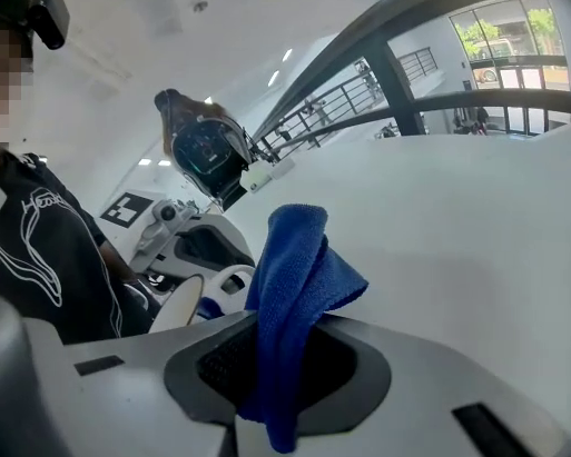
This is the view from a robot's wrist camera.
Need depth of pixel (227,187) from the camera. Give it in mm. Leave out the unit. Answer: 844
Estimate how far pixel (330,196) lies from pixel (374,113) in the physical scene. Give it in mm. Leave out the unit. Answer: 349
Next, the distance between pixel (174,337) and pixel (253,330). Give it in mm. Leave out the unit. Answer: 40
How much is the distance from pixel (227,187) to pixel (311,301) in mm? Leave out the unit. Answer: 863
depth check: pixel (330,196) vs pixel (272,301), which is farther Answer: pixel (330,196)
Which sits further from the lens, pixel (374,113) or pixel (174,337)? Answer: pixel (374,113)
